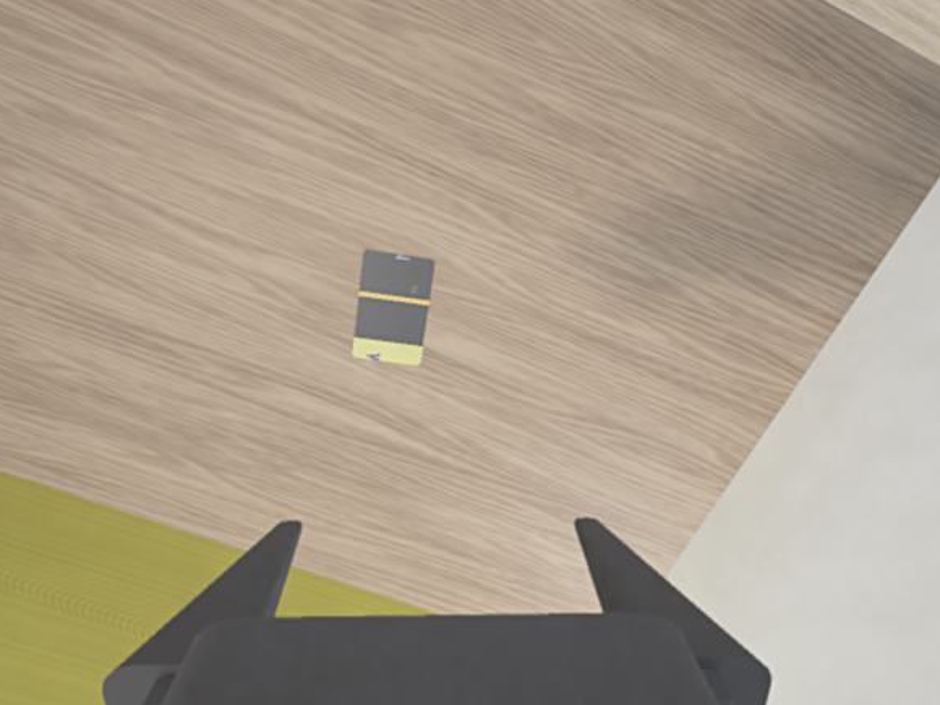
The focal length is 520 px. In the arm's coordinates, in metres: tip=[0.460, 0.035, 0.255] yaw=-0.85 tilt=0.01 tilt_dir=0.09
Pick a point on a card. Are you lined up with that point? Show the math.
Card: at (393, 307)
Spot straight below the gripper: (434, 285)
Offset right in the picture ≈ -0.032 m
Offset up in the picture ≈ -0.017 m
Picture right, in the arm's axes = (cos(yaw), sin(yaw)) = (cos(-0.85), sin(-0.85)) = (0.660, -0.751)
Picture up, in the arm's axes = (-sin(yaw), cos(yaw)) = (0.751, 0.660)
Move = offset right * picture right + offset up * picture up = -0.032 * (0.660, -0.751) + (-0.017) * (0.751, 0.660) = (-0.034, 0.013) m
Target = tip + move = (0.460, 0.035) + (-0.034, 0.013) = (0.426, 0.048) m
Length of the move = sqrt((-0.034)^2 + 0.013^2) = 0.036 m
Lined up (within 0.02 m)? 0.036 >= 0.02, so no
